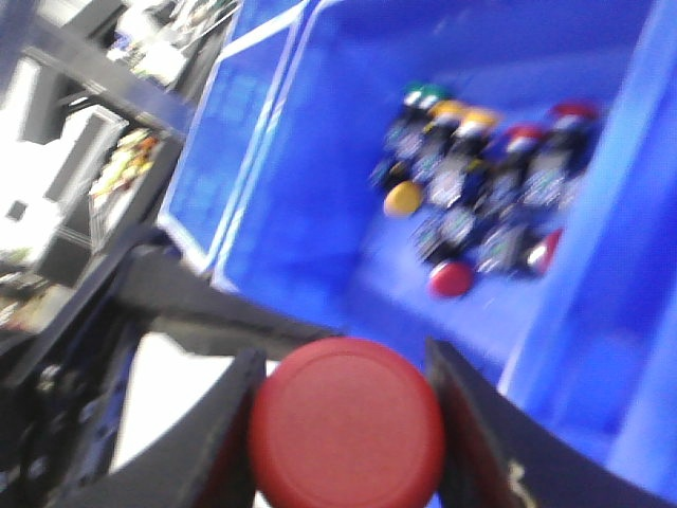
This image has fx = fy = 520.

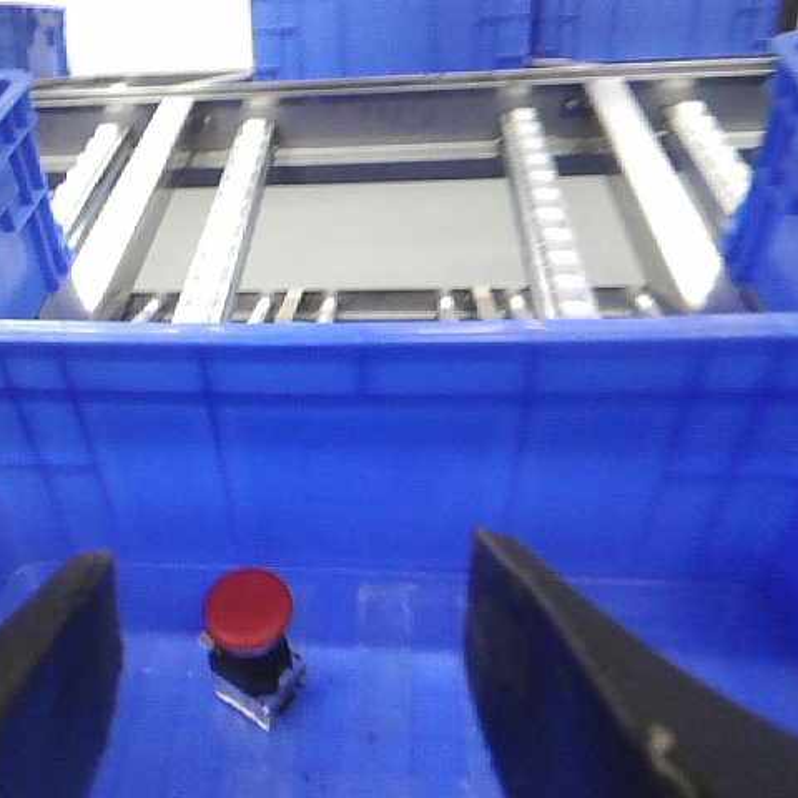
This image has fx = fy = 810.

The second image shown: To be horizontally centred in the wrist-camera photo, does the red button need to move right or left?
right
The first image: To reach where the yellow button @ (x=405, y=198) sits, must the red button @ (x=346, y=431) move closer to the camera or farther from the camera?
farther
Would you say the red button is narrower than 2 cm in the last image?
no
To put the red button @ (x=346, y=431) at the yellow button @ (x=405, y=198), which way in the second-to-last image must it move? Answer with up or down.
up
